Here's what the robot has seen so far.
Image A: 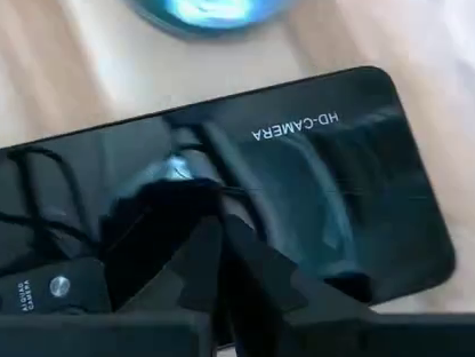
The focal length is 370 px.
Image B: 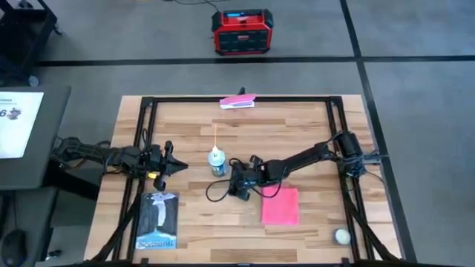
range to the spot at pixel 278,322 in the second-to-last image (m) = 0.062
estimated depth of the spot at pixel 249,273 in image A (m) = 0.077
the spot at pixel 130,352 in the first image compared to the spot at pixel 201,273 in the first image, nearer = spot at pixel 130,352 in the first image
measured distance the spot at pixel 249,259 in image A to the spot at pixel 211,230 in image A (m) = 0.016
